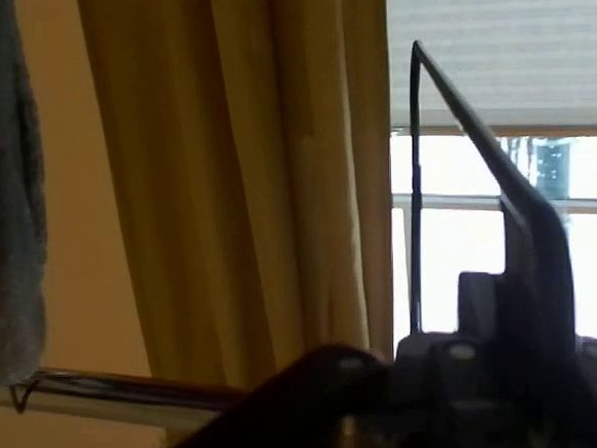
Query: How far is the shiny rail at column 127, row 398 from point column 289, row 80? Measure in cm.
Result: about 83.7 cm
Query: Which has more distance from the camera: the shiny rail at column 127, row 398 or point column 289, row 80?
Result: point column 289, row 80
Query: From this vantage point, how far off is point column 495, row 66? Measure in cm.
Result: about 115.5 cm
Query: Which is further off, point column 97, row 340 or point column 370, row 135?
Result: point column 97, row 340
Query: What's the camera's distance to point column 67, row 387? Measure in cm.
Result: about 40.7 cm
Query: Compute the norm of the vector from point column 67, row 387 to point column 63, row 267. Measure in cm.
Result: about 117.8 cm
